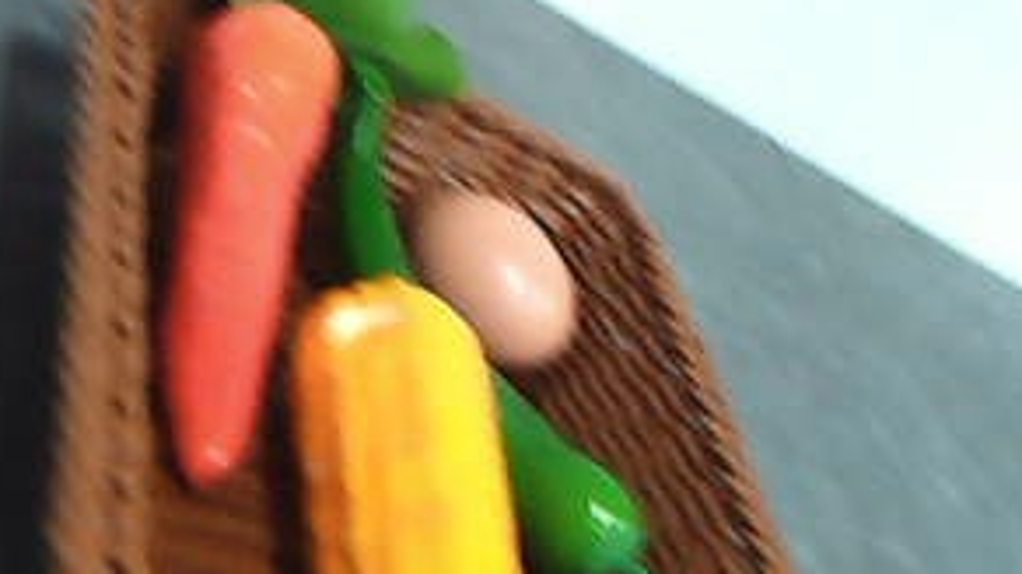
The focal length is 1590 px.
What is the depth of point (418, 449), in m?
0.348
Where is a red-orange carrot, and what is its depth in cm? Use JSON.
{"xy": [243, 236], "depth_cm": 38.2}
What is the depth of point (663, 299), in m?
0.477
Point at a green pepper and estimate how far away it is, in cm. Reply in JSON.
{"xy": [568, 512], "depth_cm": 39.9}
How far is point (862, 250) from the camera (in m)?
0.863
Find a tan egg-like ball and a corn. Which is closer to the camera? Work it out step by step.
Tan egg-like ball: pixel (505, 278), depth ~ 45.5 cm
Corn: pixel (404, 512), depth ~ 33.5 cm
Depths: 33.5 < 45.5
Closer: corn
